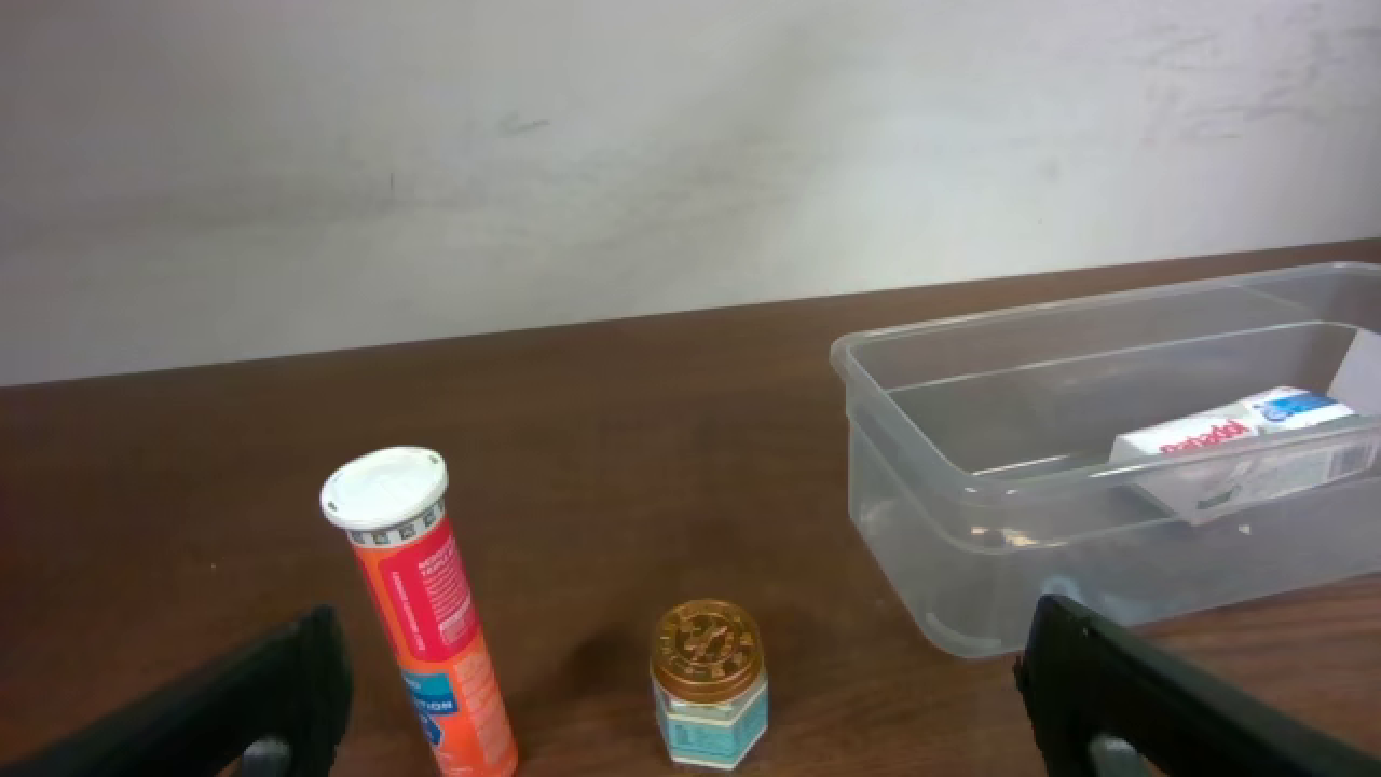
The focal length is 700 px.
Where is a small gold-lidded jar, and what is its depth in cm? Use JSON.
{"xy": [706, 639], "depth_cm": 24.6}
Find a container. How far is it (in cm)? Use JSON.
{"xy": [995, 398], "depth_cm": 37.2}
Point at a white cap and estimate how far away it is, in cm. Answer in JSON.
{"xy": [385, 486], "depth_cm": 19.7}
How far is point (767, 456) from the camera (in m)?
0.43
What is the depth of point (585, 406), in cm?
49.8
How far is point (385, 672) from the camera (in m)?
0.30
